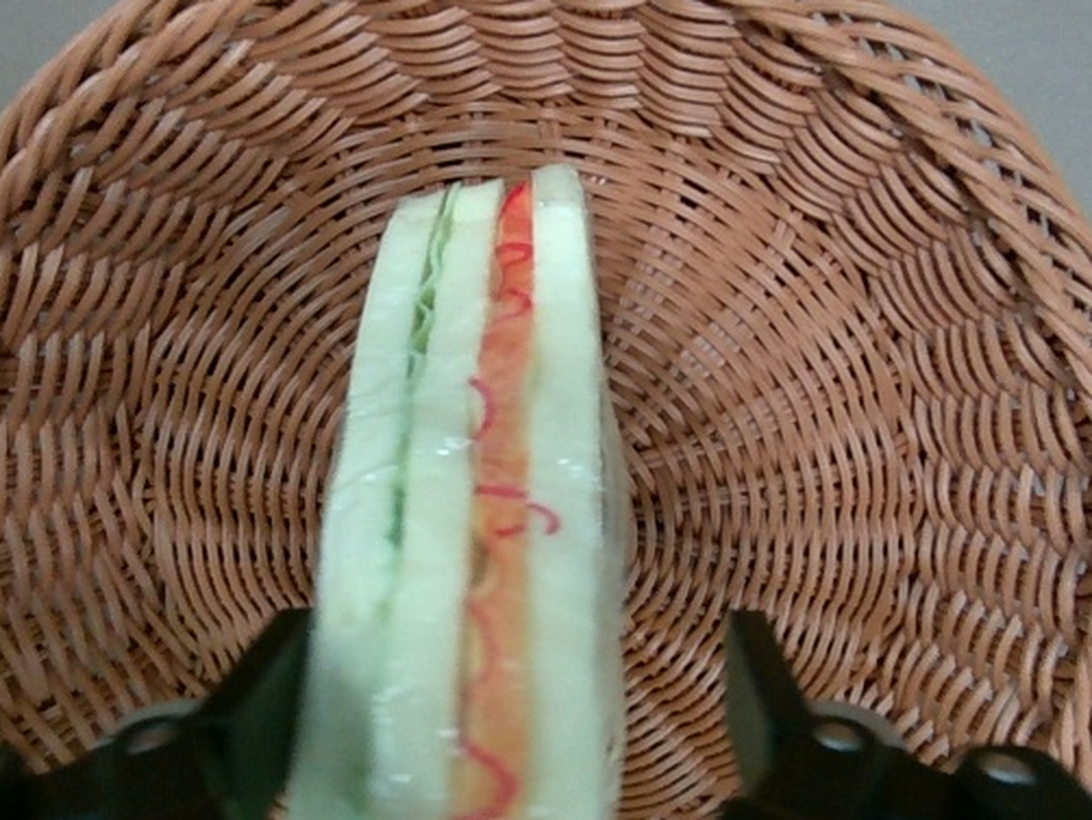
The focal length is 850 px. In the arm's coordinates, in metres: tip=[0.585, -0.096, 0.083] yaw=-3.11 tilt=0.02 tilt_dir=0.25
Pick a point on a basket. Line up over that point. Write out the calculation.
Basket: pixel (869, 266)
Spot straight below the gripper: (528, 635)
Offset right in the picture ≈ 0.082 m
Offset up in the picture ≈ 0.067 m
Picture right, in the arm's axes = (cos(yaw), sin(yaw)) = (cos(-3.11), sin(-3.11)) = (-1.000, -0.032)
Picture up, in the arm's axes = (-sin(yaw), cos(yaw)) = (0.032, -1.000)
Move = offset right · picture right + offset up · picture up = 0.082 · (-1.000, -0.032) + 0.067 · (0.032, -1.000) = (-0.080, -0.070) m
Target = tip + move = (0.585, -0.096) + (-0.080, -0.070) = (0.505, -0.166) m
Length of the move = √((-0.080)² + (-0.070)²) = 0.106 m
Lined up before the move (within 0.02 m)? 0.106 ≥ 0.02, so no
